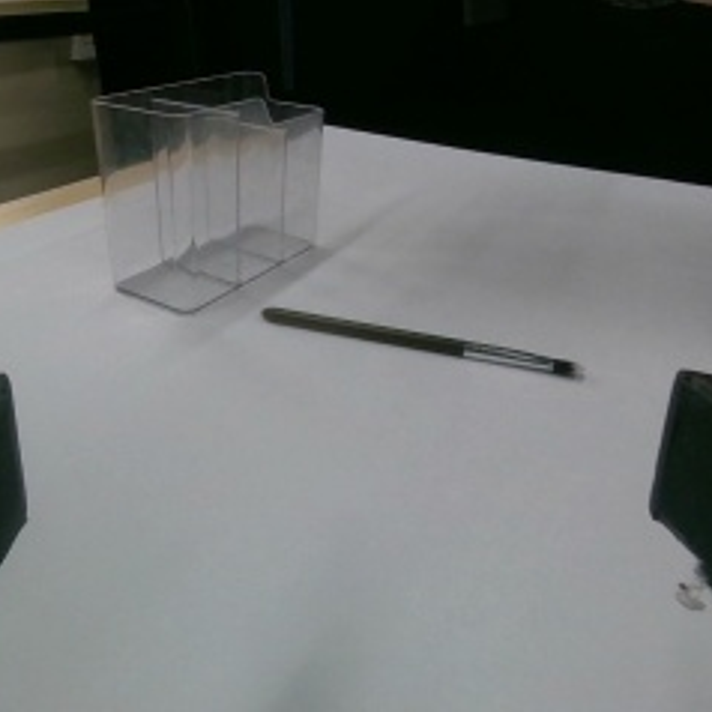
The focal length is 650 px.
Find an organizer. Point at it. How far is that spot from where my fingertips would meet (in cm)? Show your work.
Where the fingertips would meet: pixel (331, 390), depth ~ 11.2 cm
Organizer: pixel (207, 151), depth ~ 30.5 cm
Ahead = object depth - fingertip depth = 30.5 - 11.2 = 19.3 cm
Right of the fingertips ~ -4.0 cm
Down from the fingertips ~ -10.1 cm
Straight-line distance = sqrt(ahead**2 + right**2 + down**2) = sqrt(19.3**2 + (-4.0)**2 + (-10.1)**2) = 22.1 cm
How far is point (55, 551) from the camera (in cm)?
20.1
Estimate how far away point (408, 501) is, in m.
0.223
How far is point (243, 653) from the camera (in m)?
0.172
